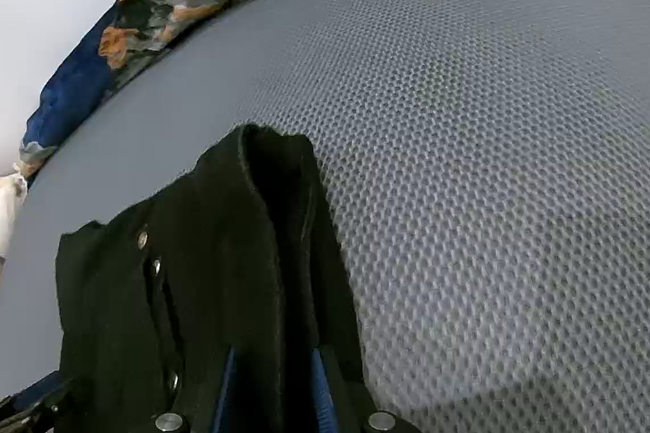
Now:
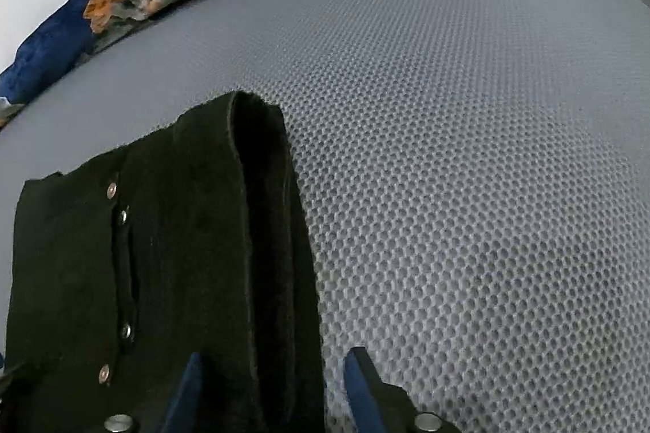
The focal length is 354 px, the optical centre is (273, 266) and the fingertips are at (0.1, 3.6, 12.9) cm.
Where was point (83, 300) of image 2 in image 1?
[128, 354]
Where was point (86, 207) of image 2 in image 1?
[120, 264]
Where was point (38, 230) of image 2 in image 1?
[79, 285]
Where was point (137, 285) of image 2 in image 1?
[179, 334]
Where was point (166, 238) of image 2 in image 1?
[199, 295]
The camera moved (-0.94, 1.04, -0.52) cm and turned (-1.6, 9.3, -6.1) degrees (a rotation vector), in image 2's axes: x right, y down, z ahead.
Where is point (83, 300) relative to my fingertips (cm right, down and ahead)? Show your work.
Same point in image 1: (128, 354)
Lens distortion: too large to triangulate
Depth by eye ≈ 19.4 cm
Right of the camera ≈ -11.7 cm
Down from the camera ≈ 2.0 cm
From the fingertips = (right, down, depth) - fingertips = (-11.7, 2.0, 19.4) - (0.1, 3.6, 12.9) = (-11.8, -1.6, 6.5) cm
Between the fingers? no
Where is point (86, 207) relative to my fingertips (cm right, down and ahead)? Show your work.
Same point in image 1: (120, 264)
Lens distortion: too large to triangulate
Depth by eye ≈ 21.5 cm
Right of the camera ≈ -12.7 cm
Down from the camera ≈ -4.0 cm
From the fingertips = (right, down, depth) - fingertips = (-12.7, -4.0, 21.5) - (0.1, 3.6, 12.9) = (-12.8, -7.6, 8.6) cm
Between the fingers? no
